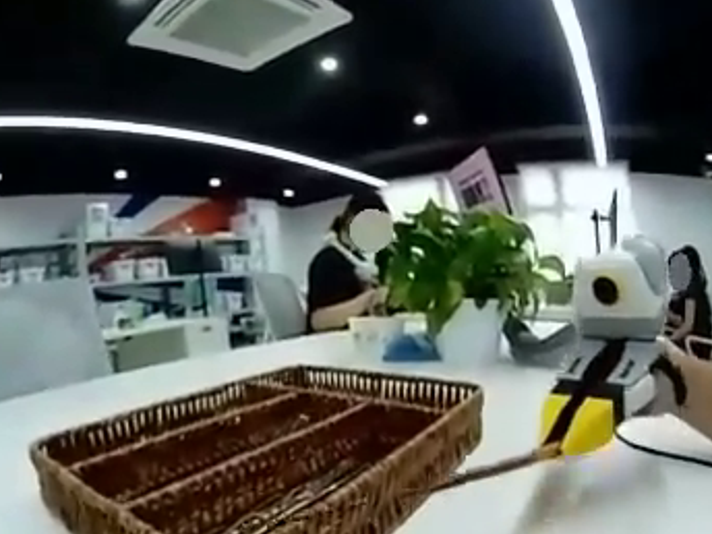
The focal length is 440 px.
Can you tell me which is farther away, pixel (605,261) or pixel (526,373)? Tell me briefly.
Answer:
Farther: pixel (526,373)
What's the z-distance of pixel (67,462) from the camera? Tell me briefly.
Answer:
Depth: 27.6 cm.
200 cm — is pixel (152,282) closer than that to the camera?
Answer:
no
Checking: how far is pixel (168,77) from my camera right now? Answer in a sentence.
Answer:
Its depth is about 307.6 cm.
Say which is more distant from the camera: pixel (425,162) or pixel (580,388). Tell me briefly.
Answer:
Looks like pixel (425,162).
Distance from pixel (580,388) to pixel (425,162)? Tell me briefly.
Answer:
Close to 527.1 cm.
